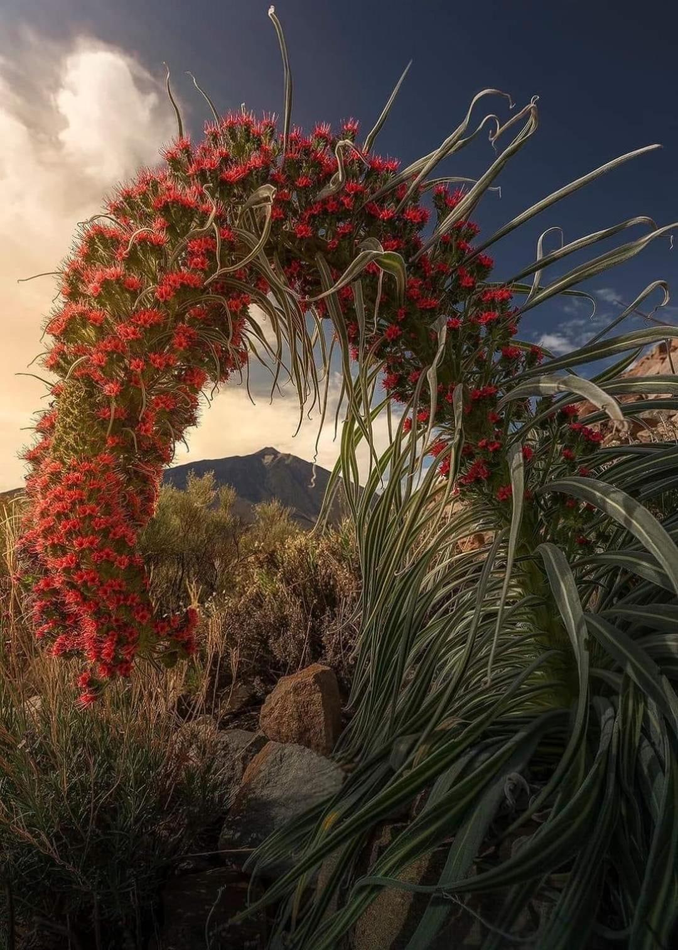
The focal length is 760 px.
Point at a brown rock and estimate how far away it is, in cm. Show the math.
Pixel: (304, 710)
Edges: (284, 741), (329, 669)
Size in pixels = sqrt((329 - 284)**2 + (741 - 669)**2) = 85 px
Actual size ~ 25.4 cm
Depth = focal length * actual size / size in pixels = 760 * 25.4 / 85 = 227.1 cm
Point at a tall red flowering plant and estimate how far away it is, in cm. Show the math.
Pixel: (206, 335)
Edges: (26, 578), (467, 117)
Size in pixels = sqrt((467 - 26)**2 + (578 - 117)**2) = 638 px
Actual size ~ 144.8 cm
Depth = focal length * actual size / size in pixels = 760 * 144.8 / 638 = 172.5 cm
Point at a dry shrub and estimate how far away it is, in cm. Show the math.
Pixel: (294, 608)
Edges: (238, 673), (354, 540)
Size in pixels = sqrt((354 - 238)**2 + (673 - 540)**2) = 176 px
Actual size ~ 72.7 cm
Depth = focal length * actual size / size in pixels = 760 * 72.7 / 176 = 313.9 cm
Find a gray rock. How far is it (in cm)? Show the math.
Pixel: (276, 792)
Edges: (220, 840), (321, 755)
Size in pixels = sqrt((321 - 220)**2 + (840 - 755)**2) = 132 px
Actual size ~ 33.7 cm
Depth = focal length * actual size / size in pixels = 760 * 33.7 / 132 = 194.0 cm
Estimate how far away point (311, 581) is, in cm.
327.3
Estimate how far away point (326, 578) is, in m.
3.281
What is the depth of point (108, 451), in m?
1.759
